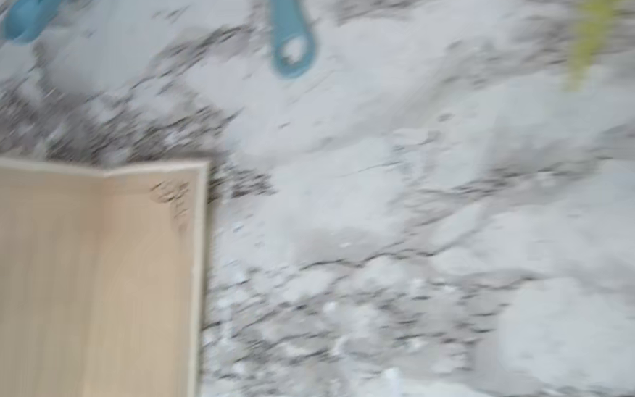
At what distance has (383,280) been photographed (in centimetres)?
25.1

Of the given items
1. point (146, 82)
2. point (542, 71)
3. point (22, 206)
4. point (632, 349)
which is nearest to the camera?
point (632, 349)

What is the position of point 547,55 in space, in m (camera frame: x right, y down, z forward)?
(0.113, -0.066, 0.223)

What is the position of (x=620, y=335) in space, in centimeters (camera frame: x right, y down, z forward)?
(13.0, 5.5, 19.4)

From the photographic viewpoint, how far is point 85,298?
35.1cm

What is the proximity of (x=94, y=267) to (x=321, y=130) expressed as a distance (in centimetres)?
18.5

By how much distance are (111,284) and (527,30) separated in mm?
295

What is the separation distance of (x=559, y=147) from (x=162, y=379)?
0.258 meters

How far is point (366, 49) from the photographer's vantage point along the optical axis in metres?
0.273

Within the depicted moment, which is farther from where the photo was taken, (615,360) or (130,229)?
(130,229)

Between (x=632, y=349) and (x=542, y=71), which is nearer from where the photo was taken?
(x=632, y=349)

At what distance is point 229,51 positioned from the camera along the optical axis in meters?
0.324

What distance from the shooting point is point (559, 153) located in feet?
0.705

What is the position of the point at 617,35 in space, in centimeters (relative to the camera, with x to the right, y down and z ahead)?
(14.1, -7.1, 20.8)

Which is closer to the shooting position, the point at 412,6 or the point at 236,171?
the point at 412,6

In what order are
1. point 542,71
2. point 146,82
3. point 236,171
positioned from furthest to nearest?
point 146,82
point 236,171
point 542,71

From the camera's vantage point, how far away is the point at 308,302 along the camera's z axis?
0.889 feet

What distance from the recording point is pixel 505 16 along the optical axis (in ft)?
0.773

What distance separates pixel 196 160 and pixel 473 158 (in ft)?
0.582

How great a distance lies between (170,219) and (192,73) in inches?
3.61

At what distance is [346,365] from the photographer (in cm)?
25.5

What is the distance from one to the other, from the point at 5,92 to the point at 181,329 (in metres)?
0.269

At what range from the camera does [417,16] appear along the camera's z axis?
260 mm
